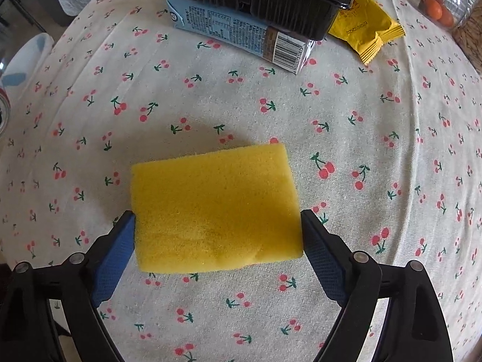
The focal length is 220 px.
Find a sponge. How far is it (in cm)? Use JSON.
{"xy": [216, 206], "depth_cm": 10.0}
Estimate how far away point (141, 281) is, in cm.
12.0
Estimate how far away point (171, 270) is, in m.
0.098
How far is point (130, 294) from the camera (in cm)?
11.7
